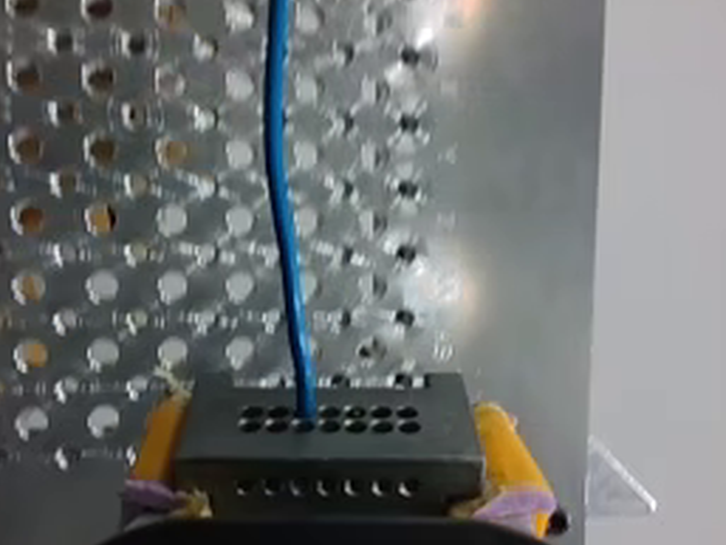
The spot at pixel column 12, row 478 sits 23.9 cm from the camera.
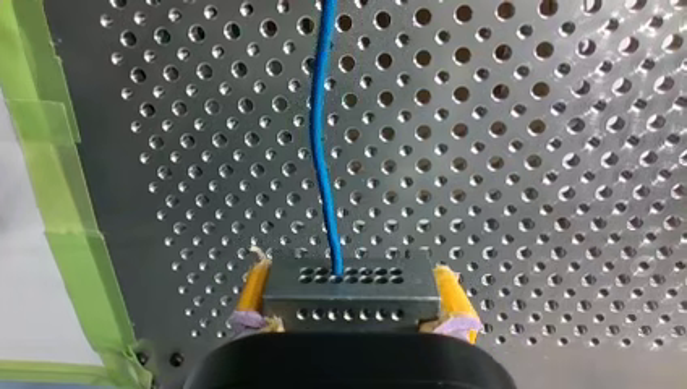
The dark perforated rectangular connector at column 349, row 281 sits 12.9 cm from the camera.
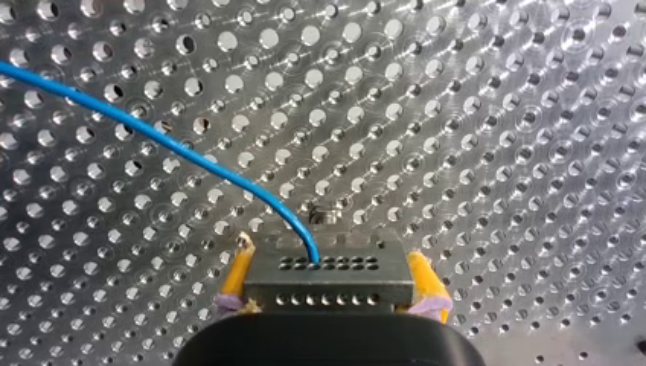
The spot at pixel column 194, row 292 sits 28.3 cm from the camera.
